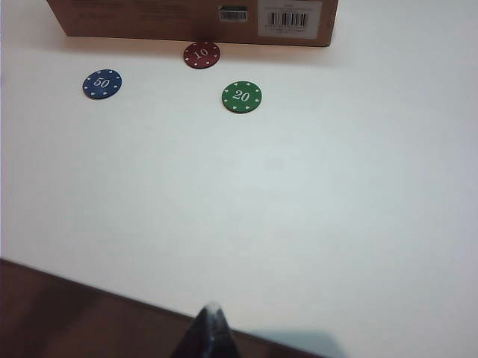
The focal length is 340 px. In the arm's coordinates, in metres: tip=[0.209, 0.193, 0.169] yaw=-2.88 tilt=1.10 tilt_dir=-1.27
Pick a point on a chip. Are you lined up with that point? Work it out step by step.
Chip: pixel (101, 83)
Where the gripper would land, going straight down: (246, 354)
Error right in the image: about -0.149 m
Error up in the image: about 0.240 m
Image right, in the arm's axes = (cos(yaw), sin(yaw)) = (cos(-2.88), sin(-2.88)) = (-0.966, -0.259)
Image up, in the arm's axes = (-sin(yaw), cos(yaw)) = (0.259, -0.966)
Move = error right * image right + error up * image up = -0.149 * (-0.966, -0.259) + 0.240 * (0.259, -0.966) = (0.206, -0.193) m
Goal = tip + move = (0.209, 0.193) + (0.206, -0.193) = (0.415, 0.000) m
Distance to move = sqrt(0.206^2 + (-0.193)^2) = 0.282 m
Lined up (within 0.02 m)? 0.282 >= 0.02, so no
